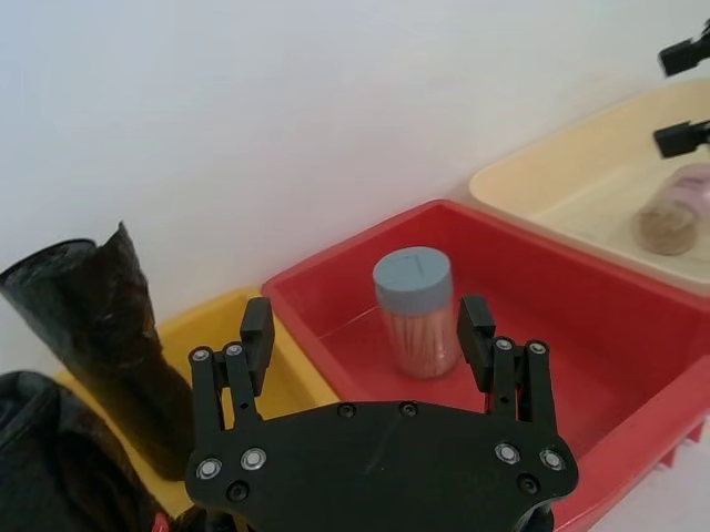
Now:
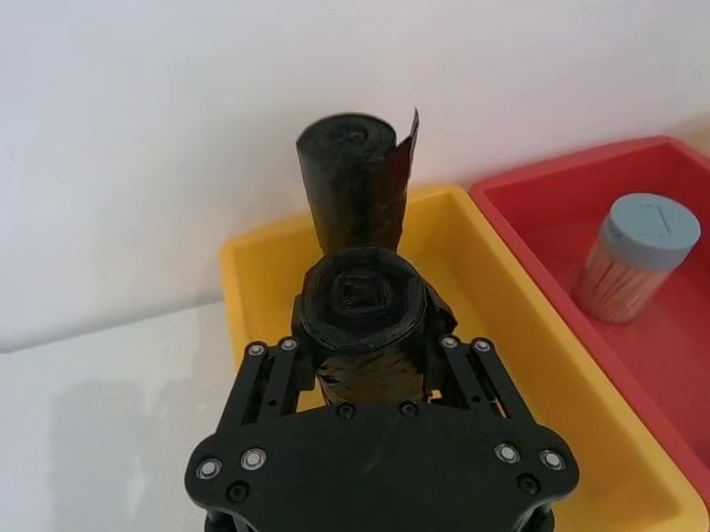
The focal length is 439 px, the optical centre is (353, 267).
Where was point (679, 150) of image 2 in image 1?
[448, 207]
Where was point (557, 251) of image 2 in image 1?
[377, 324]
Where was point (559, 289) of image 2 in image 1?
[329, 355]
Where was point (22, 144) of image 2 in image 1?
out of view
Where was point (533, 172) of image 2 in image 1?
[322, 257]
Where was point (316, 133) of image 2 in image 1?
[22, 264]
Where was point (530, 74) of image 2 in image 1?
[280, 176]
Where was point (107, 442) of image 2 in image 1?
out of view
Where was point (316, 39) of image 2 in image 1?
[45, 187]
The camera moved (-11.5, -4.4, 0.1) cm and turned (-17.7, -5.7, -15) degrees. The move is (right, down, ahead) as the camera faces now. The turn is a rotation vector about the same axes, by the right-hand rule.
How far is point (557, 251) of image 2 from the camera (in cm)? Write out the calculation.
Match in image 1: (377, 324)
Lens distortion: small
Corrected for the turn = (377, 324) rotated by (17.7, 5.7, 15) degrees = (423, 199)
Disparity in x = 423 - 557 = -134 px
Pixels from centre = 423 - 353 = 70 px
Depth = (focal length * move right - pixels from centre * move ahead) / disparity = (439 * (-11.5) - 70 * 0.1) / (-134) = (-5048.5 - 7) / (-134) = -5055.5 / (-134) = 37.7 cm
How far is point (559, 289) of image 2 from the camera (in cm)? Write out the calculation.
Match in image 1: (329, 355)
Lens distortion: small
Corrected for the turn = (329, 355) rotated by (17.7, 5.7, 15) degrees = (369, 216)
Disparity in x = 369 - 559 = -190 px
Pixels from centre = 369 - 353 = 16 px
Depth = (focal length * move right - pixels from centre * move ahead) / disparity = (439 * (-11.5) - 16 * 0.1) / (-190) = (-5048.5 - 1.6) / (-190) = -5050.1 / (-190) = 26.6 cm
